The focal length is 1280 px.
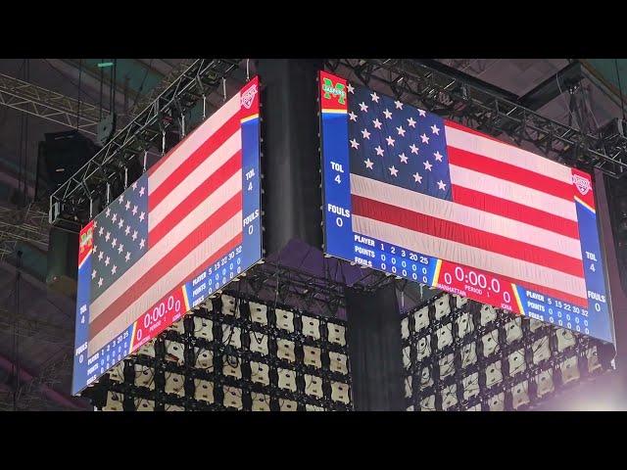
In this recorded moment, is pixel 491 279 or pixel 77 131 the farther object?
pixel 77 131

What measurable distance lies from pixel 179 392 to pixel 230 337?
3.12 ft

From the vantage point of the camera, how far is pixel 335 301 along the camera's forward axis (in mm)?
17781

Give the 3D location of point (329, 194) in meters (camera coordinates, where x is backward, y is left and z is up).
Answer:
(-13.11, -0.17, 0.42)

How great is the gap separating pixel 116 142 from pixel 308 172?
14.2 feet

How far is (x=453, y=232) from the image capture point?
1399 cm

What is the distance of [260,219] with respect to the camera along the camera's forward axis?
13.0m

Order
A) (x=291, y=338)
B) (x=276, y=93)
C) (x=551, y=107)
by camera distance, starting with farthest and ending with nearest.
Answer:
(x=551, y=107)
(x=291, y=338)
(x=276, y=93)

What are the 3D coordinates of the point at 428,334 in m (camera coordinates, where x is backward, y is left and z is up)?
(-17.28, -1.56, -1.35)

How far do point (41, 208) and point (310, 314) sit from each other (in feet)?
16.9

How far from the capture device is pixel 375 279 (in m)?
17.6

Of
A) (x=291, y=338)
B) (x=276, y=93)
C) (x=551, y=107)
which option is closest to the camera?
(x=276, y=93)

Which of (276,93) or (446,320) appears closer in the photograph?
(276,93)

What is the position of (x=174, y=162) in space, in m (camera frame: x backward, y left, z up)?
(-15.05, 1.63, 0.86)

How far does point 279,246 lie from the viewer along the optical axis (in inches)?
504

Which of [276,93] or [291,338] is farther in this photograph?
[291,338]

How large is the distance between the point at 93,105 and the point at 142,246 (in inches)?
262

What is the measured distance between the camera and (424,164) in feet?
47.1

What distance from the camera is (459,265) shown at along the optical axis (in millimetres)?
13805

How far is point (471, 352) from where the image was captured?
16891 millimetres

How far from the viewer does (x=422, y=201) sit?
1402 cm

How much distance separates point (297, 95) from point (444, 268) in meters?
2.44

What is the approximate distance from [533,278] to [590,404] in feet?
21.5
